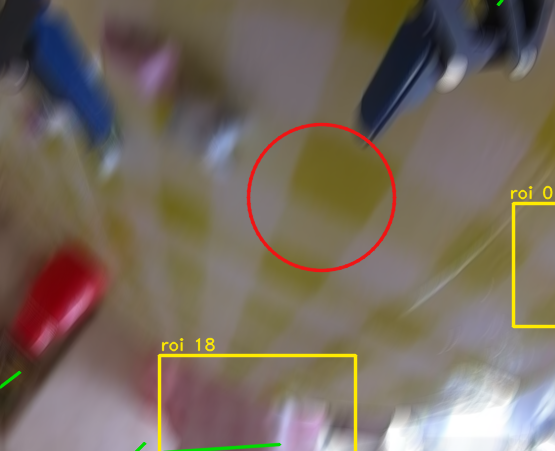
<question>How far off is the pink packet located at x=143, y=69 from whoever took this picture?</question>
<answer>14.1 cm</answer>
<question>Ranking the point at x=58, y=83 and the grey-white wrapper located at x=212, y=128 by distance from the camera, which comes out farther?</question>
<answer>The grey-white wrapper located at x=212, y=128</answer>
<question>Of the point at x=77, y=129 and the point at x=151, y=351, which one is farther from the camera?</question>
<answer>The point at x=151, y=351</answer>
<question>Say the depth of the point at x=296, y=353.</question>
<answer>38.6 cm</answer>
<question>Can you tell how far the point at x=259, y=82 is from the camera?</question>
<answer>15.7 cm</answer>
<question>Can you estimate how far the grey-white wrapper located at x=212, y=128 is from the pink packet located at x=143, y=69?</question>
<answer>5.4 cm</answer>
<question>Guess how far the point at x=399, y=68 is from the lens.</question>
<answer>7.9 cm</answer>
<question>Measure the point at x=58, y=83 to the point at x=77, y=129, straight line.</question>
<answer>24.4 cm</answer>
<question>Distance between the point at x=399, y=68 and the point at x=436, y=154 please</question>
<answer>8.1 cm</answer>
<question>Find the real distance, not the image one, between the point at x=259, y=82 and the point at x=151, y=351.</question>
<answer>132.3 cm</answer>
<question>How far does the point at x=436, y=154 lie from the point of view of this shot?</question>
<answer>14.4 cm</answer>
